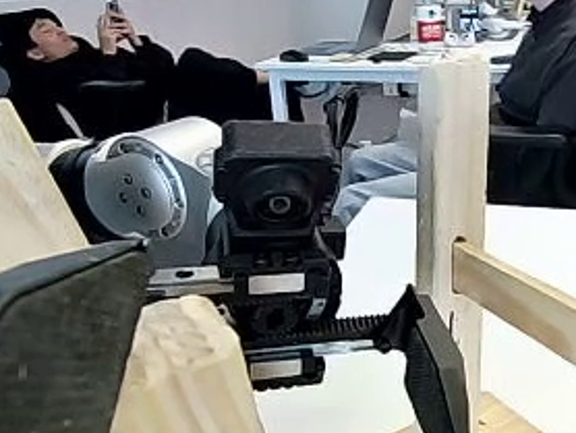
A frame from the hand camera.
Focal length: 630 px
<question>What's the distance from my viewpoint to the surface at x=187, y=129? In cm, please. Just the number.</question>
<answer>36.5</answer>
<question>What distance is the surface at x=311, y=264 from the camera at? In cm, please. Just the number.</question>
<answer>24.7</answer>
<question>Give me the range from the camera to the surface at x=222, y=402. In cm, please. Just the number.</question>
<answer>16.5</answer>
